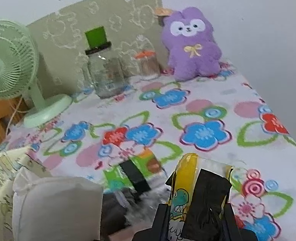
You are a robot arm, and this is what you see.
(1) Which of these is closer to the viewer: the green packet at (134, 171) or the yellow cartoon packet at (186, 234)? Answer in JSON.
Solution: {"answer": "yellow cartoon packet"}
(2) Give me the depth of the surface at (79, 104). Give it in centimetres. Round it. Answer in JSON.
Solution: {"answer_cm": 65}
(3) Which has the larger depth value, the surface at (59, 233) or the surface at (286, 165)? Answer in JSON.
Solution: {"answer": "surface at (286, 165)"}
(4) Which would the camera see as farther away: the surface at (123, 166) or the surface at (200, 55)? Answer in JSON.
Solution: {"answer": "surface at (200, 55)"}
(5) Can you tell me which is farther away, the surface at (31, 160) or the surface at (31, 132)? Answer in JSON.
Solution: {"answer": "surface at (31, 132)"}
